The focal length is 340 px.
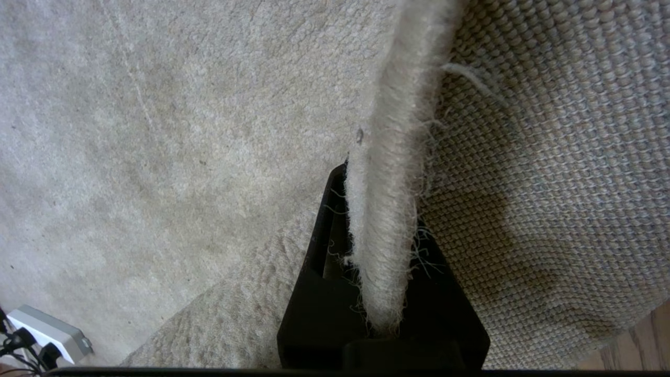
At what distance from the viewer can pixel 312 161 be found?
0.751 ft

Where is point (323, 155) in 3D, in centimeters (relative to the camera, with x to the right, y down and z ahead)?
(-0.8, -2.5, 22.4)

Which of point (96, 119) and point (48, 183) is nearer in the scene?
point (96, 119)

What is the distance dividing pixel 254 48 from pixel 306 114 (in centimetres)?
5.2

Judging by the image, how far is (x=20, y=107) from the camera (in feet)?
1.232

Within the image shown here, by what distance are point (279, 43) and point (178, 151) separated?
0.459ft

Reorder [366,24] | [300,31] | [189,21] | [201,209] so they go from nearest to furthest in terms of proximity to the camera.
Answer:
[366,24], [300,31], [189,21], [201,209]

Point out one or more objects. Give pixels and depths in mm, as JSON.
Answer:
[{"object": "white power strip", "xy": [46, 333], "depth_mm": 643}]

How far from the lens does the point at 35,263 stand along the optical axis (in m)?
0.581

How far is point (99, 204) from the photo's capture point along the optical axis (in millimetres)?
389

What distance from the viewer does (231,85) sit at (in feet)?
0.762

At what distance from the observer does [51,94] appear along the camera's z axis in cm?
33.6

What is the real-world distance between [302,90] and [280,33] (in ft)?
0.113

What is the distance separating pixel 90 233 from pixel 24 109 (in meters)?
0.158

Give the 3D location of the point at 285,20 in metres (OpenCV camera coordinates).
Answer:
(-0.029, -0.099, 0.195)

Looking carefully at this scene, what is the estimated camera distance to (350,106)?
19.7 centimetres

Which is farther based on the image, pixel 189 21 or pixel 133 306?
pixel 133 306

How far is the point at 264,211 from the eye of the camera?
10.67 inches
